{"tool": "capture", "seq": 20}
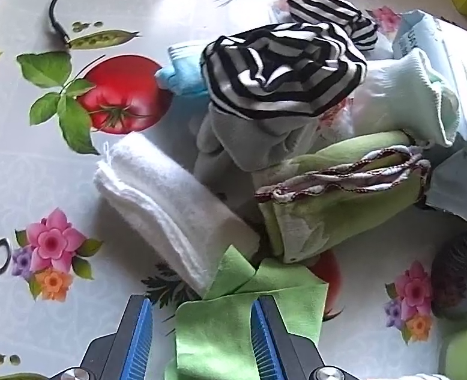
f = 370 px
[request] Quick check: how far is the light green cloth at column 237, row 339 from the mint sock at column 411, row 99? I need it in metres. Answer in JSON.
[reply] {"result_m": 0.177}
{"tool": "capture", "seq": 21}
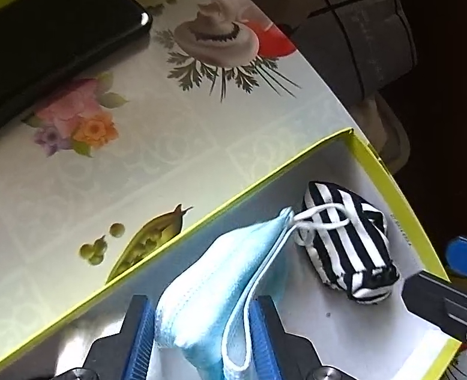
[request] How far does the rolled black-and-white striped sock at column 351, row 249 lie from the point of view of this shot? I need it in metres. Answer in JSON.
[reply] {"result_m": 0.186}
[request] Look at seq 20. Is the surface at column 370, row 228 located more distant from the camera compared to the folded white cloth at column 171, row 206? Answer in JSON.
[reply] {"result": true}
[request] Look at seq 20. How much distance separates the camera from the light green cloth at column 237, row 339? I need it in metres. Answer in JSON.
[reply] {"result_m": 0.199}
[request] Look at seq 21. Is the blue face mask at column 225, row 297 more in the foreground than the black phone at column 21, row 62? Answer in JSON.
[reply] {"result": true}
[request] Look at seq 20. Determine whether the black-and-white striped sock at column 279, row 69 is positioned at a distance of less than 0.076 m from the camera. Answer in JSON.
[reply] {"result": false}
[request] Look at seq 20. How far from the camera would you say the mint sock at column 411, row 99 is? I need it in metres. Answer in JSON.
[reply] {"result_m": 0.203}
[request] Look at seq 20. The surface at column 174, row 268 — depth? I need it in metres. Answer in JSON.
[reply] {"result_m": 0.199}
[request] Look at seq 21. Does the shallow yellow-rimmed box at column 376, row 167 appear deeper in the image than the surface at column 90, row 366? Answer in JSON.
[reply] {"result": true}
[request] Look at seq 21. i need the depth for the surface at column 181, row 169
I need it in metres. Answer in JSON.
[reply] {"result_m": 0.198}
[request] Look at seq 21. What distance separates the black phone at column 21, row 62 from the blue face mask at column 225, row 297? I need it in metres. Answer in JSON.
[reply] {"result_m": 0.171}
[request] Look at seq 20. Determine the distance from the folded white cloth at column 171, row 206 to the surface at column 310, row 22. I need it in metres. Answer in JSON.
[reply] {"result_m": 0.189}
